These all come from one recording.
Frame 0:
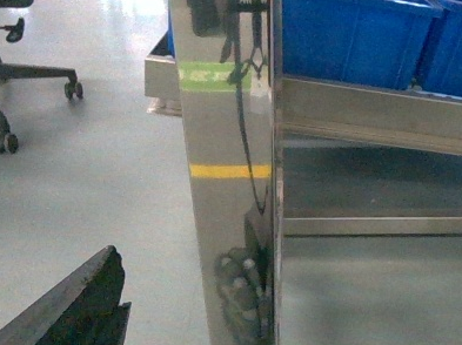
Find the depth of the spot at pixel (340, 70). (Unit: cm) Approximately 84.7 centimetres.
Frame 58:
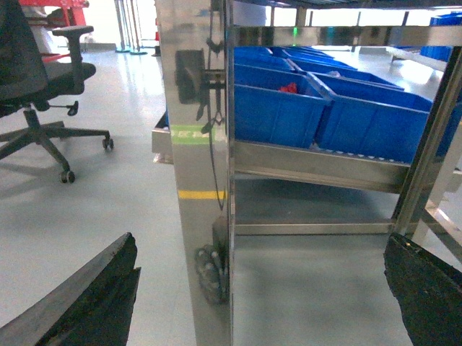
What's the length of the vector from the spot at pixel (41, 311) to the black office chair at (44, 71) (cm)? Approximately 136.1 centimetres.
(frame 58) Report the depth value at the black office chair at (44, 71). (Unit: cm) Approximately 113.1 centimetres.
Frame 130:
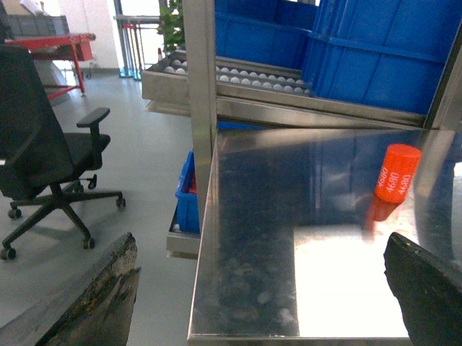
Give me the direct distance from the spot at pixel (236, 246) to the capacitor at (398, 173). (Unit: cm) Approximately 27.0 centimetres.
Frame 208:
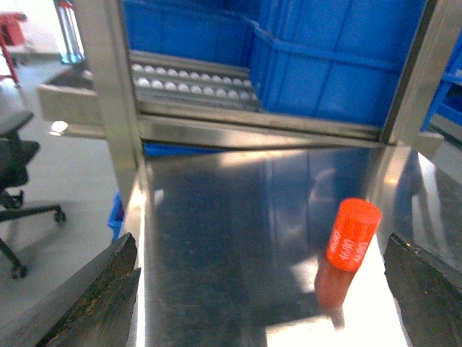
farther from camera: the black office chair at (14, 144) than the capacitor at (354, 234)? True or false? True.
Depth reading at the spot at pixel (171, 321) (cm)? Approximately 30.5 centimetres.
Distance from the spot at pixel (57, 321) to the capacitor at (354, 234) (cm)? Approximately 32.8 centimetres.
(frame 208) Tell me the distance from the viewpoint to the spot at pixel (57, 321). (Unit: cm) Approximately 6.1 centimetres.
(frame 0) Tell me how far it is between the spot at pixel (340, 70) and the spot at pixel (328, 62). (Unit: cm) Approximately 2.8 centimetres.
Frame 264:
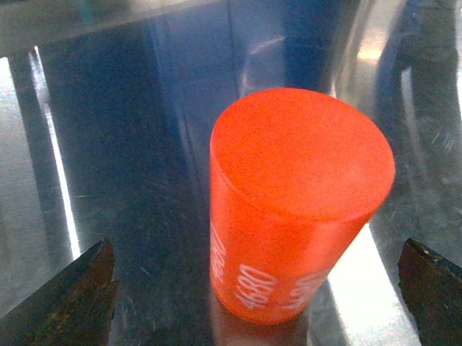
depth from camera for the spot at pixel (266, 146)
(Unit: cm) Approximately 8.0 centimetres.
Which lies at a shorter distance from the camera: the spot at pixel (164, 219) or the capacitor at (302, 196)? The capacitor at (302, 196).
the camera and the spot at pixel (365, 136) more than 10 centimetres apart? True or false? False.
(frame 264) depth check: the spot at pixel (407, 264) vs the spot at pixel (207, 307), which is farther The spot at pixel (207, 307).
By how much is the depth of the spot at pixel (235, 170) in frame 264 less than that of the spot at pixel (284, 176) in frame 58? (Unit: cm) 83.0 centimetres.
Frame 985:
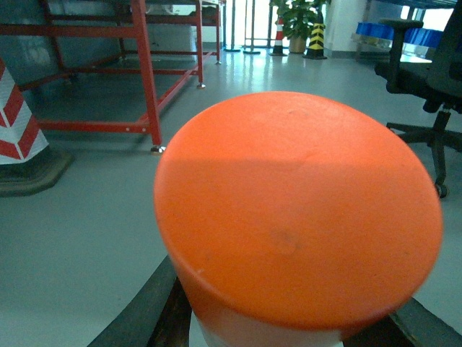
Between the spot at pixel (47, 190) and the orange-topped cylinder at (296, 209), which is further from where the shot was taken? The spot at pixel (47, 190).
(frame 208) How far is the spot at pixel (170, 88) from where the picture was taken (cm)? Approximately 80.5 centimetres.
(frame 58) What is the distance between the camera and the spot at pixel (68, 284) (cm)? Approximately 7.2 centimetres.
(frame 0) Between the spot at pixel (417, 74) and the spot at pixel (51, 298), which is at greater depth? The spot at pixel (417, 74).
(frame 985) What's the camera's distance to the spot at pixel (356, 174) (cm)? Approximately 6.8 centimetres.
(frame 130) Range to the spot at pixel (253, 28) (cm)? Approximately 113.7 centimetres.
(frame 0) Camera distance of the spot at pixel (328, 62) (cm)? Approximately 84.1 centimetres.
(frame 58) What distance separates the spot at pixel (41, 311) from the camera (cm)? Approximately 6.5 centimetres.
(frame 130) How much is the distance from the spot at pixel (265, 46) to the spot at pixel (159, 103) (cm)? Approximately 61.5 centimetres.
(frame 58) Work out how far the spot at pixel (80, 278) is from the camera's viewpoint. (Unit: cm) Approximately 7.3 centimetres.
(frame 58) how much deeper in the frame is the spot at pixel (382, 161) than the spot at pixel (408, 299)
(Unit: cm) Approximately 80.8 centimetres.
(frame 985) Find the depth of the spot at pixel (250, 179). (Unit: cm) Approximately 6.9 centimetres.
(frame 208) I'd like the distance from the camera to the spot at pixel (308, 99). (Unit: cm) Approximately 69.9 centimetres.
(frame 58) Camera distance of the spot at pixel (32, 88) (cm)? Approximately 111.8 centimetres.
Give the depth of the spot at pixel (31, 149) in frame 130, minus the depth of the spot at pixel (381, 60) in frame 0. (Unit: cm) 39.4 centimetres.
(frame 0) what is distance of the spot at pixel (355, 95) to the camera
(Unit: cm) Approximately 81.6 centimetres.
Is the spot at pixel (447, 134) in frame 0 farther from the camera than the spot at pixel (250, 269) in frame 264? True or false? True.
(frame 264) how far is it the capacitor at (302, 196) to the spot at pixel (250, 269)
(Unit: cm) Approximately 3.5 centimetres.
